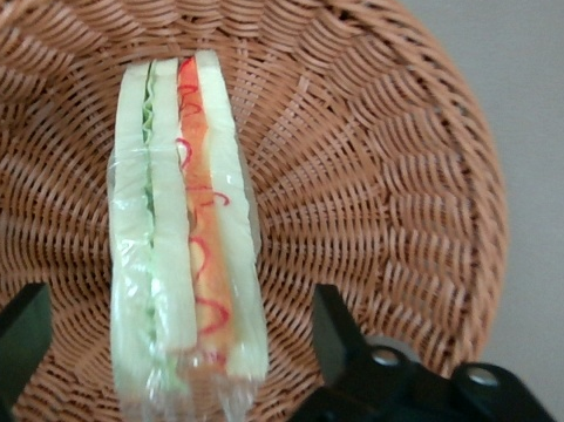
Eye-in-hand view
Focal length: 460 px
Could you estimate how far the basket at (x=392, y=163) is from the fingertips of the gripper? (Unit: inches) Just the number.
5
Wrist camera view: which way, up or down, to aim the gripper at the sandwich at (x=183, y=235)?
up
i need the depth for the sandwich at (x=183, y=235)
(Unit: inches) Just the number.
6
